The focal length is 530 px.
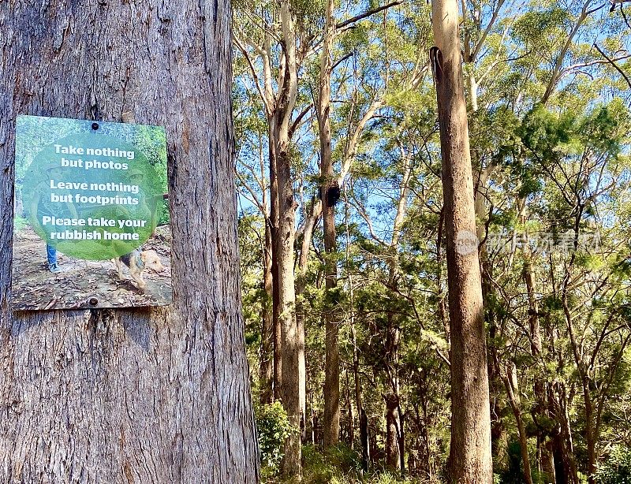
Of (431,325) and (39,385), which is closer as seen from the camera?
(39,385)

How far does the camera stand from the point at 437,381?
12.6m

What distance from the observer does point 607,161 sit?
785 centimetres

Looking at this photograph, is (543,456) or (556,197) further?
(543,456)

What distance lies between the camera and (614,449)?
7887 millimetres

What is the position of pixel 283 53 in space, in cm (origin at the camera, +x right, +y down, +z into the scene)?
(-58, -346, 977)

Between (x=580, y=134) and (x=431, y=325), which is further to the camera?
(x=431, y=325)

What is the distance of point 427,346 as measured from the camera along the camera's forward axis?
9.73 m

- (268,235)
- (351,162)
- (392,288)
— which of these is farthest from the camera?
(268,235)

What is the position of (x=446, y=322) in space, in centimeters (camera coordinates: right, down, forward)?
(225, 139, 914)

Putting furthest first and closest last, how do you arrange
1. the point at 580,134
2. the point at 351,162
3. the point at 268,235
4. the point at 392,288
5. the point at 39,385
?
the point at 268,235, the point at 351,162, the point at 392,288, the point at 580,134, the point at 39,385

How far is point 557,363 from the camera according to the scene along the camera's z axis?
863cm

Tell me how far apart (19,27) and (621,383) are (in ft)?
30.3

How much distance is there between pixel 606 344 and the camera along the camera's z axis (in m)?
9.40

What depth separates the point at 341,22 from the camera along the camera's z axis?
11547 mm

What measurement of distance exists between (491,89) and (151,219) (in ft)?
41.6

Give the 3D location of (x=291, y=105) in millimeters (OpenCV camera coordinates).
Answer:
(-422, -2403, 9367)

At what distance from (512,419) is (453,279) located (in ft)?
20.5

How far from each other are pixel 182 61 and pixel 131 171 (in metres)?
0.25

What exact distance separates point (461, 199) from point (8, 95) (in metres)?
5.02

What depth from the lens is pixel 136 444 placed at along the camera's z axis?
936 millimetres

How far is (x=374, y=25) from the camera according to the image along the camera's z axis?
12.1 m

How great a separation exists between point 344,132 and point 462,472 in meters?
9.51
